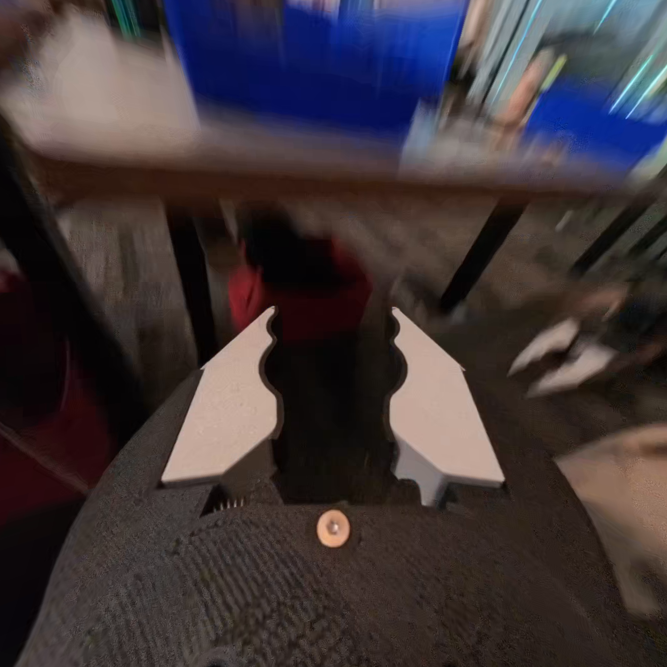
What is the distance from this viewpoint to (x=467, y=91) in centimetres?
264.8

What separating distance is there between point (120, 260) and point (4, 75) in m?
1.189

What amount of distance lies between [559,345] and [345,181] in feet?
2.382

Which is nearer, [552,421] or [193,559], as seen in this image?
[193,559]

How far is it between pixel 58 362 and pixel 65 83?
0.332 meters

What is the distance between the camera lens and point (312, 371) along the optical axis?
97.1 centimetres

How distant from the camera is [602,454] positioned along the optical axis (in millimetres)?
328

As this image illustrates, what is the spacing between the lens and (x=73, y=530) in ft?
0.174

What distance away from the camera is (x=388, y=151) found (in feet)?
0.758

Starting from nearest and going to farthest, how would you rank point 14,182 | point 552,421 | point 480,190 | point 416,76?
point 416,76, point 480,190, point 14,182, point 552,421

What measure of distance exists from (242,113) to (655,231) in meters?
3.346

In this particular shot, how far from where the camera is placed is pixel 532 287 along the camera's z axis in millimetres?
1655

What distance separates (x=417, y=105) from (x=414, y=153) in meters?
0.034

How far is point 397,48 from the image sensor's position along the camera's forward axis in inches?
10.22

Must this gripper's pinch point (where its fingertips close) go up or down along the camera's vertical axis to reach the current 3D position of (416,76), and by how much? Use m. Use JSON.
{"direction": "up", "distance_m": 0.185}

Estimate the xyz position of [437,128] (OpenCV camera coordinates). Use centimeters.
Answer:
(15.6, -30.8, 42.0)

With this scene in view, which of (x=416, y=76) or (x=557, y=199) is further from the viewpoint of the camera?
(x=557, y=199)

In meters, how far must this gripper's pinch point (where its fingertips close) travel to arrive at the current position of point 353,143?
0.157

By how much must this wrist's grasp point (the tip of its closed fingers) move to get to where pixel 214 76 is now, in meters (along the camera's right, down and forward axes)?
(-0.079, -0.156, 0.033)

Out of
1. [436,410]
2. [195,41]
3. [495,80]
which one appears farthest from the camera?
[495,80]

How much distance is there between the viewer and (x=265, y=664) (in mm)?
37

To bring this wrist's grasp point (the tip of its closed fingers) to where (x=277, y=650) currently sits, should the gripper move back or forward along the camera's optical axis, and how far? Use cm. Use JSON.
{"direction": "back", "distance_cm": 11.5}

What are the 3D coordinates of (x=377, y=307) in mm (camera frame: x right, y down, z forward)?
(202, -117, 1279)

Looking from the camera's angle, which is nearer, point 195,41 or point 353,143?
point 195,41

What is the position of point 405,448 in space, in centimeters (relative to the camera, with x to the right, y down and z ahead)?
(1.8, 2.8, 6.8)

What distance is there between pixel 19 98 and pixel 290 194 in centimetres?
13.8

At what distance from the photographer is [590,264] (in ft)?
6.106
